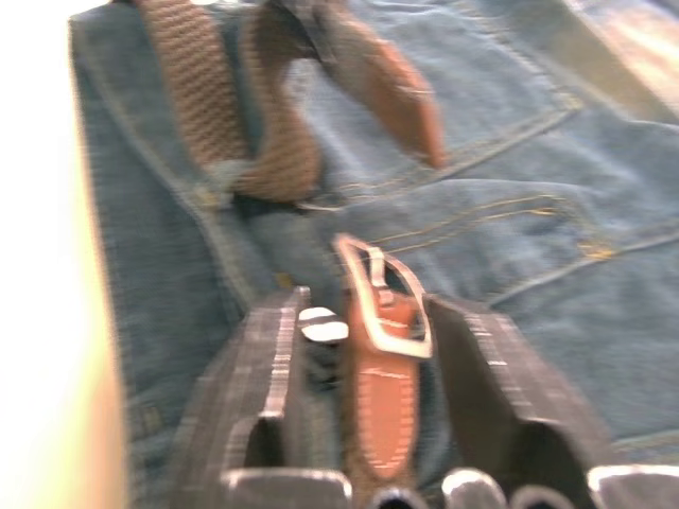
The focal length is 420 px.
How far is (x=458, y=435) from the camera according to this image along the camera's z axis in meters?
0.080

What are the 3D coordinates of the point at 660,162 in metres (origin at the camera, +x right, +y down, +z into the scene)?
(0.189, -0.054, 0.241)

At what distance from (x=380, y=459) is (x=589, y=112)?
25.5 centimetres

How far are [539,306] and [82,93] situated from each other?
0.232 meters

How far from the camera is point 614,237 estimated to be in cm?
20.6

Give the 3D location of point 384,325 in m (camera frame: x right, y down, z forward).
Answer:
(0.013, 0.021, 0.123)

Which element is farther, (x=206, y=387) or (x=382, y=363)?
(x=382, y=363)

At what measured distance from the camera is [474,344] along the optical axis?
73mm

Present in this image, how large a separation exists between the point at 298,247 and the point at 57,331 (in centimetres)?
9.6

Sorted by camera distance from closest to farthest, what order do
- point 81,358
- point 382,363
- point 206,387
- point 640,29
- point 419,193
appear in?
point 206,387, point 382,363, point 81,358, point 419,193, point 640,29

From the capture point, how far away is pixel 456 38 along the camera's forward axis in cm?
26.6

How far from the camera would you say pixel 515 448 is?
0.062m

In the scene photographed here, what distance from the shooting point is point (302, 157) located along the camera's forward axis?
166 millimetres

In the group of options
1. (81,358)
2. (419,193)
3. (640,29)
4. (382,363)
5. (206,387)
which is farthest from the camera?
(640,29)

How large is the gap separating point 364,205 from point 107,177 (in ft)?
0.370

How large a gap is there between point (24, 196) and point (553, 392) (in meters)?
0.214

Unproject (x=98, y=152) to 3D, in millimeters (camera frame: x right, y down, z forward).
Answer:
(-108, -46, 186)

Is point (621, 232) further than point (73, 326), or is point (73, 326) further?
point (621, 232)

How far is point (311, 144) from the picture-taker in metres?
0.170

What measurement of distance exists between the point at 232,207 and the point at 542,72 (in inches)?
8.93

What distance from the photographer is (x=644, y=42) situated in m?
0.318

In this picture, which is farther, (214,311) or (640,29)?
(640,29)

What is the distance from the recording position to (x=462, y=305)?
3.32 inches
